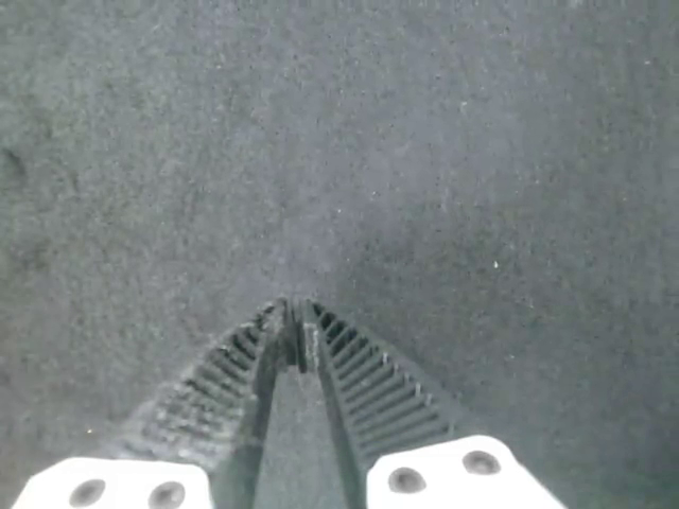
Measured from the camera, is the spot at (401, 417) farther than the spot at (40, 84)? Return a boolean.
false
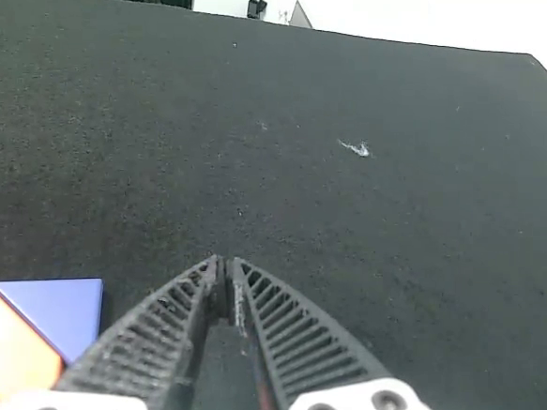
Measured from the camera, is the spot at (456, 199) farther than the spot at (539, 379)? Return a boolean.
true
